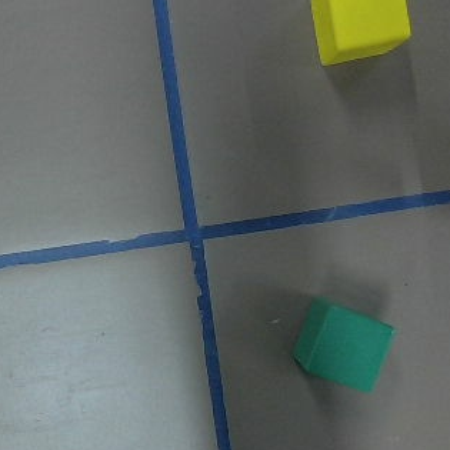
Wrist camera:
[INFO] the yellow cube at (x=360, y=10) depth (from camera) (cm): 43
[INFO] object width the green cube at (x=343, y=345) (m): 0.06
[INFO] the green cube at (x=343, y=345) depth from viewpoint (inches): 17
